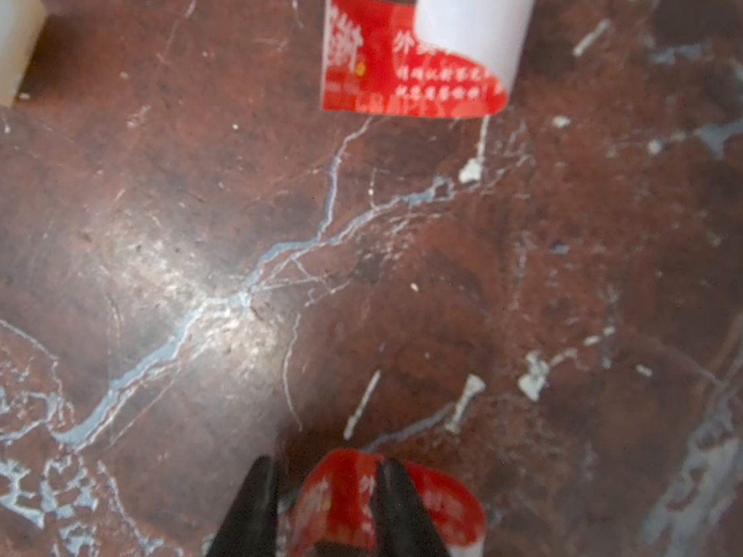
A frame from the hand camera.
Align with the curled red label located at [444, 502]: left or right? Right.
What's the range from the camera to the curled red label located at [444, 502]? Approximately 3.7 in.
